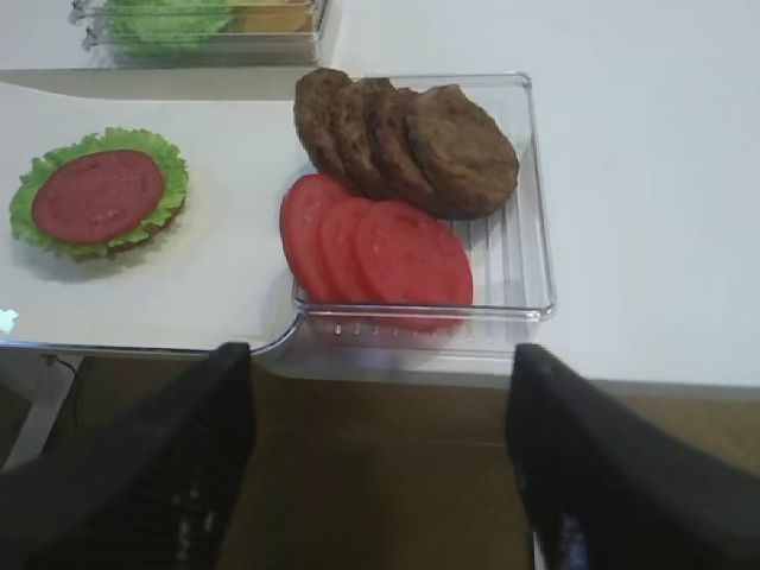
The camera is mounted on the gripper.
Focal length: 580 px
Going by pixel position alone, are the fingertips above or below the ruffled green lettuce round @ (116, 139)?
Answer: below
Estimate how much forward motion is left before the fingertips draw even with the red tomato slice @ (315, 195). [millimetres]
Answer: 206 millimetres
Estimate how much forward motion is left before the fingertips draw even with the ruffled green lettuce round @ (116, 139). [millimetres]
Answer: 320 millimetres
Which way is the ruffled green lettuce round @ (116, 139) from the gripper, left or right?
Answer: left
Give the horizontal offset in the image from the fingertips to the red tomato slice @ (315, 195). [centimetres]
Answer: 3.6 centimetres left
